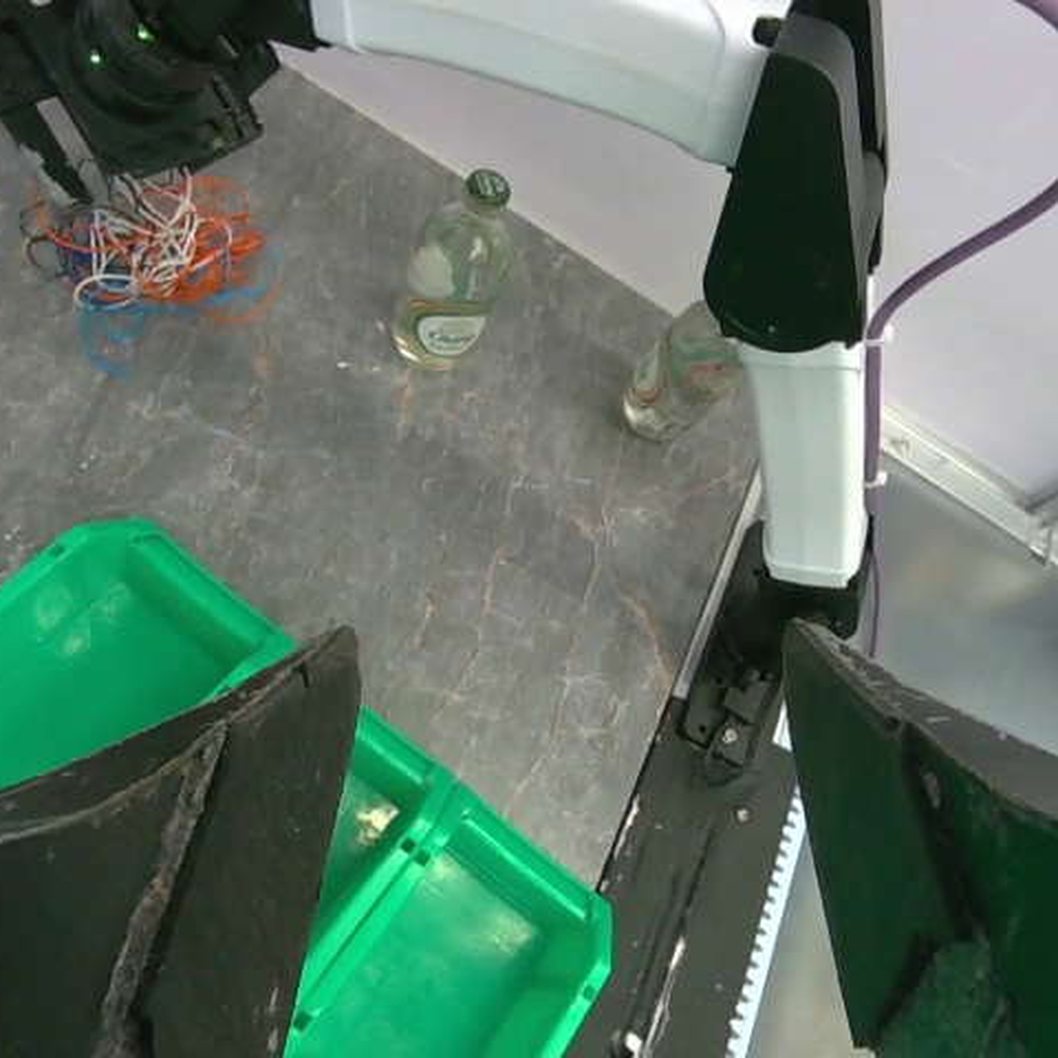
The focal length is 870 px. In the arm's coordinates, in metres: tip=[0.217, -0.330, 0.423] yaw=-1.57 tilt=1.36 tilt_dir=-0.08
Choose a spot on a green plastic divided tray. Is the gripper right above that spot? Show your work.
Green plastic divided tray: at (457, 942)
Where the gripper would land: (332, 876)
Error right in the image ≈ 0.076 m
Error up in the image ≈ -0.034 m
Image right, in the arm's axes = (cos(yaw), sin(yaw)) = (cos(-1.57), sin(-1.57)) = (0.001, -1.000)
Image up, in the arm's axes = (-sin(yaw), cos(yaw)) = (1.000, 0.001)
Move = error right · image right + error up · image up = 0.076 · (0.001, -1.000) + (-0.034) · (1.000, 0.001) = (-0.034, -0.076) m
Goal = tip + move = (0.217, -0.330) + (-0.034, -0.076) = (0.183, -0.406) m
Length of the move = √((-0.034)² + (-0.076)²) = 0.083 m
Lined up (within 0.02 m)? 0.083 ≥ 0.02, so no
